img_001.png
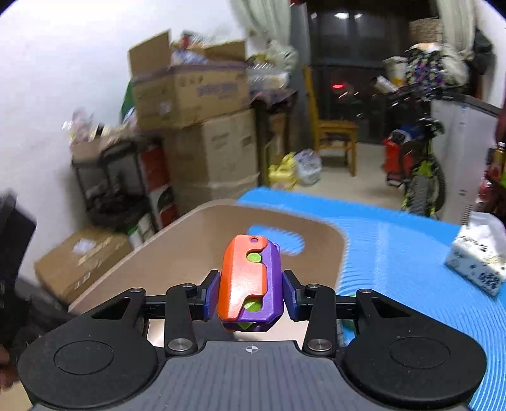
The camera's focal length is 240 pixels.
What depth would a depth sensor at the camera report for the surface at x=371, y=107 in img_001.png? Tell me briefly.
8.2 feet from the camera.
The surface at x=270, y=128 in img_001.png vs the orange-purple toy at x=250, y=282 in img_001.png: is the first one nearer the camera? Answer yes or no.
No.
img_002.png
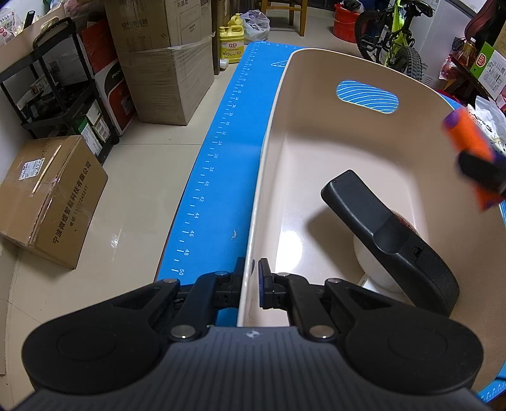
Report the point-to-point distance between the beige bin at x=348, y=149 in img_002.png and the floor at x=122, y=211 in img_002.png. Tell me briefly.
Straight line: 2.5 feet.
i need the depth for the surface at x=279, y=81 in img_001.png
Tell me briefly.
Somewhere near 4.3 feet.
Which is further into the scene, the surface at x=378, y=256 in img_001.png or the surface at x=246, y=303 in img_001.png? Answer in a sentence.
It's the surface at x=378, y=256 in img_001.png.
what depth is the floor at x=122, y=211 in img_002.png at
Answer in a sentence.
It's 2.4 feet away.
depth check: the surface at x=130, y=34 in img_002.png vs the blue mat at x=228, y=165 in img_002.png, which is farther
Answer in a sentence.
That would be the surface at x=130, y=34 in img_002.png.
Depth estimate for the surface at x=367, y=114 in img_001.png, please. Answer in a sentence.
Its depth is about 8.5 feet.
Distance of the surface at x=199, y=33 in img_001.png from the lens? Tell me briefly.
About 4.7 feet from the camera.
